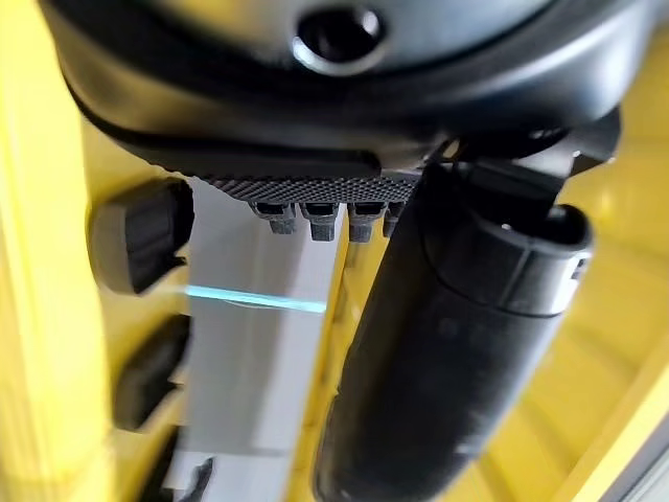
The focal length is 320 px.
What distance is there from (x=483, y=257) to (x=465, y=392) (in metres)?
0.034

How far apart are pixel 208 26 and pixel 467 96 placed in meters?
0.038

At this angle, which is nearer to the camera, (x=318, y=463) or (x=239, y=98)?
(x=239, y=98)

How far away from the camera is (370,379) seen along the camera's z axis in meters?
0.082

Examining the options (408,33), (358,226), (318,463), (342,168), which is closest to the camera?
(408,33)

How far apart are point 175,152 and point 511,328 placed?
0.077 meters

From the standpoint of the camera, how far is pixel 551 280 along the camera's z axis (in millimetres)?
64

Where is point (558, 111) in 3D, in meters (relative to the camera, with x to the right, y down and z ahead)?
(0.033, -0.024, 0.050)

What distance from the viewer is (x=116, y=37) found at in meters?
0.042

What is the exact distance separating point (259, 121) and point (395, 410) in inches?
2.92

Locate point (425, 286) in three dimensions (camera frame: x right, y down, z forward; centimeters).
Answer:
(1.7, 0.5, 6.9)

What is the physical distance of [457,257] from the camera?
65mm

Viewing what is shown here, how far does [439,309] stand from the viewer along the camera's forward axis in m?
0.070

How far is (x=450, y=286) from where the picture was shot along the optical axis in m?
0.068

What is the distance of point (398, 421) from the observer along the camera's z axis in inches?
3.32

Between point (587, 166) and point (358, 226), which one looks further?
point (358, 226)

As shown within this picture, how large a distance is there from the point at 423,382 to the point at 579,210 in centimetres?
5.2

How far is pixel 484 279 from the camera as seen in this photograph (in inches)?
2.57

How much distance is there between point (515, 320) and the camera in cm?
6.7

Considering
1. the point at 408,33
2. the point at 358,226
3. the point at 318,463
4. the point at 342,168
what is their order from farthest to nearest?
the point at 358,226, the point at 318,463, the point at 342,168, the point at 408,33

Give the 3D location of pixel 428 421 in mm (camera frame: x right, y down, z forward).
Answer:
(20, 41, 82)

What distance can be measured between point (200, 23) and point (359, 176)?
0.035 metres
